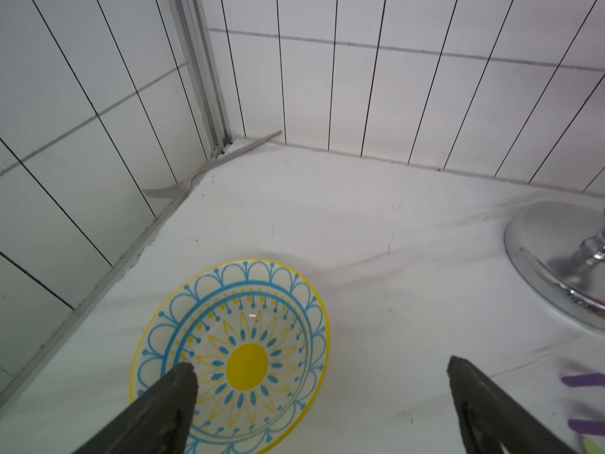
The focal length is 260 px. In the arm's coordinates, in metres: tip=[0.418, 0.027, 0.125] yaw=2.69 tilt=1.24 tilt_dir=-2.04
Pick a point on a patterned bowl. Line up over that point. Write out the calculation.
Patterned bowl: at (242, 321)
Going straight down, the gripper lands at: (306, 428)
Offset right in the image ≈ -0.054 m
Offset up in the image ≈ 0.066 m
Image right, in the arm's axes = (cos(yaw), sin(yaw)) = (cos(2.69), sin(2.69)) = (-0.900, 0.436)
Image up, in the arm's axes = (-sin(yaw), cos(yaw)) = (-0.436, -0.900)
Move = offset right × image right + offset up × image up = -0.054 × (-0.900, 0.436) + 0.066 × (-0.436, -0.900) = (0.020, -0.083) m
Goal = tip + move = (0.418, 0.027) + (0.020, -0.083) = (0.438, -0.056) m
Distance to move = √(0.020² + (-0.083)²) = 0.085 m
Lined up already (within 0.02 m)? 0.085 ≥ 0.02, so no
